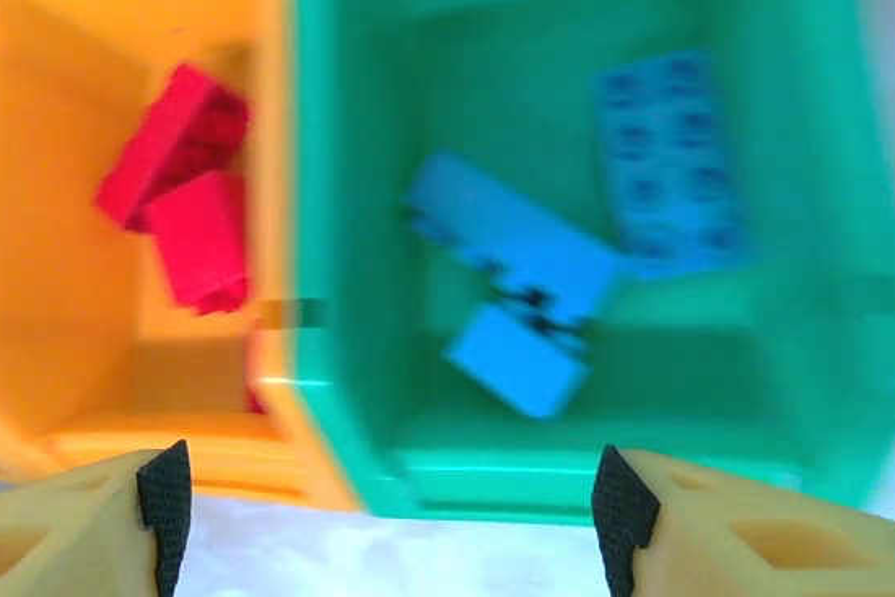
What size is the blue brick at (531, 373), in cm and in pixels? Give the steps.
True size ≈ 3.4 cm
Endpoints: (467, 327), (568, 401)
Size in the image = sqrt((568 - 467)^2 + (401 - 327)^2) = 125 px
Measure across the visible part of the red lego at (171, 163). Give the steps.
True size ≈ 6.2 cm
Endpoints: (129, 228), (222, 85)
Size in the image = sqrt((222 - 129)^2 + (228 - 85)^2) = 171 px
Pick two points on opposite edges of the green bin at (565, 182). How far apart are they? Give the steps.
True size ≈ 11.9 cm
Endpoints: (298, 182), (889, 182)
Size in the image = 889 - 298 = 591 px
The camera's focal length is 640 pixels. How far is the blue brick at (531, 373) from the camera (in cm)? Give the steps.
Distance = focal length * true size / size in the image = 640 * 3.4 / 125 = 17.4 cm
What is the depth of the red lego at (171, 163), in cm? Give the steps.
Distance = focal length * true size / size in the image = 640 * 6.2 / 171 = 23.2 cm
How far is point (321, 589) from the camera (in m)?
0.22
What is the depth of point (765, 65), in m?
0.15
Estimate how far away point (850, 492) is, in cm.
13.3
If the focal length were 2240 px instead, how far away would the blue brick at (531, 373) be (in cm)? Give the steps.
Distance = focal length * true size / size in the image = 2240 * 3.4 / 125 = 60.9 cm
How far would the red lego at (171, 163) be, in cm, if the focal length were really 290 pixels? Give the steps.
Distance = focal length * true size / size in the image = 290 * 6.2 / 171 = 10.5 cm
